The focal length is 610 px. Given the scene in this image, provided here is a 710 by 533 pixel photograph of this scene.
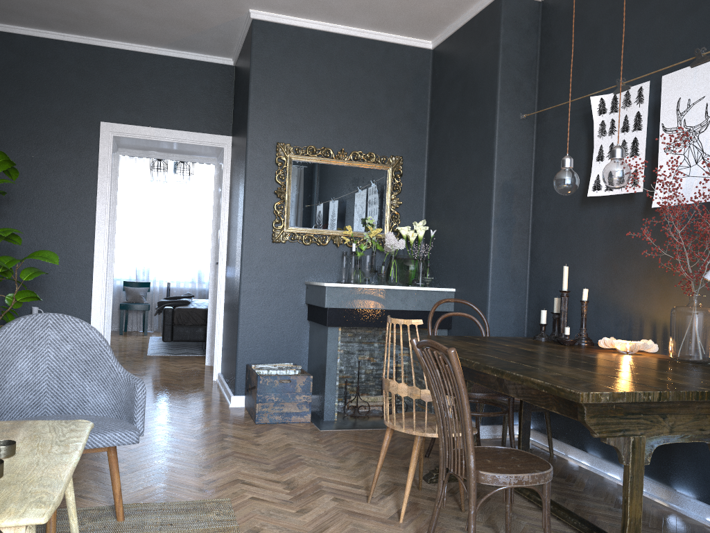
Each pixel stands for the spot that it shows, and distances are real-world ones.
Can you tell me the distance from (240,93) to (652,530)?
4295 millimetres

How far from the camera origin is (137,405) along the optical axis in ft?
7.85

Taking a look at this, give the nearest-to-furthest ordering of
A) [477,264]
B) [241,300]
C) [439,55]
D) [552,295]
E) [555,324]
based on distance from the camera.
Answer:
[555,324], [552,295], [477,264], [241,300], [439,55]

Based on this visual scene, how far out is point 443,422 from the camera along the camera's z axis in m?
2.17

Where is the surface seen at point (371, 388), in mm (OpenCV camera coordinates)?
(137, 902, 4956)

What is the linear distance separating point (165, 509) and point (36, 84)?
4.21 m

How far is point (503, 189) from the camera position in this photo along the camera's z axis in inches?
162

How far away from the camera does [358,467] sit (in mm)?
3301

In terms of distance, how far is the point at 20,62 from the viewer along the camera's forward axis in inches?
205

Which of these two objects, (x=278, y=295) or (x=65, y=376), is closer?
(x=65, y=376)

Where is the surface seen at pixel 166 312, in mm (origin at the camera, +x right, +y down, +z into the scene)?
(-2230, 428, 7255)

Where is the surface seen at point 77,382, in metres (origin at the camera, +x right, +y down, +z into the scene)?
(-1.14, 0.43, 2.52)

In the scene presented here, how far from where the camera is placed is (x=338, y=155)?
4854 mm

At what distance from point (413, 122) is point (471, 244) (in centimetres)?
134

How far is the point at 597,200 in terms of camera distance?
11.6ft

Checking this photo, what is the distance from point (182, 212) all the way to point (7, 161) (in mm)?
5854

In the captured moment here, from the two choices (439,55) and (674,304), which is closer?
(674,304)

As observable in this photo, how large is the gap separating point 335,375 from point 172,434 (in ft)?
3.82

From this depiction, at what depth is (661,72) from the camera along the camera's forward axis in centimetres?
313

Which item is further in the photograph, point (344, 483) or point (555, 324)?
point (555, 324)

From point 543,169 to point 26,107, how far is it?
168 inches

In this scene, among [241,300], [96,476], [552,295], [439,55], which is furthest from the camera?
[439,55]

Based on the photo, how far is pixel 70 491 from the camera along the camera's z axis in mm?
1744
